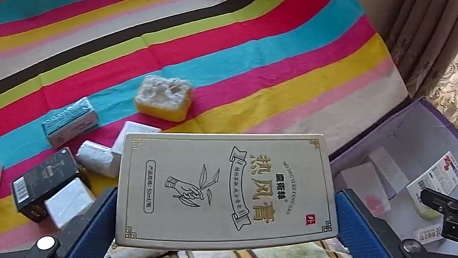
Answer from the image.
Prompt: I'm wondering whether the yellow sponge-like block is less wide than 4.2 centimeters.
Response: no

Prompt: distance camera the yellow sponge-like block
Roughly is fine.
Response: 29 centimeters

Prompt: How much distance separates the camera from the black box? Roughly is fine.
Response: 21 centimeters

